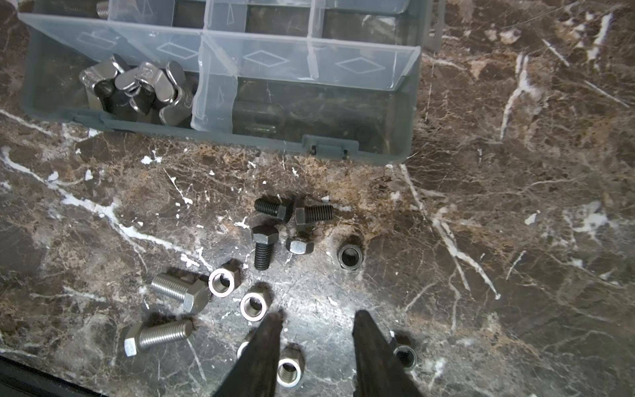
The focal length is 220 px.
**Would tapping the silver screw at (x=192, y=294) from the left move it closer to the middle of the image?**
Yes.

**To centre the silver screw at (x=192, y=294) in the frame, would a left or right pan of the camera help?**
Left.

